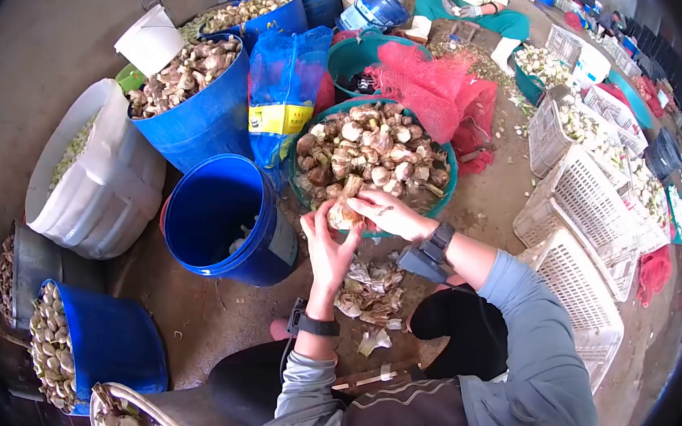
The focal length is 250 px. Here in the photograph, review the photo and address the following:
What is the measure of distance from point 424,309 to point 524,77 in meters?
1.442

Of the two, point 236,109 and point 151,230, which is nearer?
point 236,109

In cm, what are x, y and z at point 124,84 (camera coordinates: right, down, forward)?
(-104.0, -61.3, 74.8)

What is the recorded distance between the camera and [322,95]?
90.1 centimetres

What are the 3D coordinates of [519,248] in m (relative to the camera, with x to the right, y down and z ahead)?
(0.708, 0.146, 0.808)

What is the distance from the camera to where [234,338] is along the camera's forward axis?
2.473 feet

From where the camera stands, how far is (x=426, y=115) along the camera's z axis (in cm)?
74.8

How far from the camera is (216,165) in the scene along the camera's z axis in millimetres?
631

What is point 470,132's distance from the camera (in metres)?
0.994

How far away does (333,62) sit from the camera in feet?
3.747

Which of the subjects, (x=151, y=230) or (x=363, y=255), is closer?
(x=363, y=255)

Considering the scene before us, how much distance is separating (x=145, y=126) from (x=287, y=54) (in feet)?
1.874

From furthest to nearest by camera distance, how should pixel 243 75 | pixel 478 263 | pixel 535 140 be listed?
1. pixel 535 140
2. pixel 243 75
3. pixel 478 263

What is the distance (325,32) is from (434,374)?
115.6 cm

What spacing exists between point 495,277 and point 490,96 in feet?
3.354

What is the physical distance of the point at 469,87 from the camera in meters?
0.775

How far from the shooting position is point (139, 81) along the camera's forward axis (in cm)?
77.1

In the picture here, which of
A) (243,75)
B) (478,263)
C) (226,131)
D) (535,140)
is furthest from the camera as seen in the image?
(535,140)

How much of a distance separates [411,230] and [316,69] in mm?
758

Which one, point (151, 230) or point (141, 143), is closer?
point (141, 143)

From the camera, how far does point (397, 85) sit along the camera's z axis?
83.4 centimetres

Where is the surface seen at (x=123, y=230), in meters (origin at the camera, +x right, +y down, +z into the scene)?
(-0.941, 0.089, 0.784)

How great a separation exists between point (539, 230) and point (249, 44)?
141.4 cm
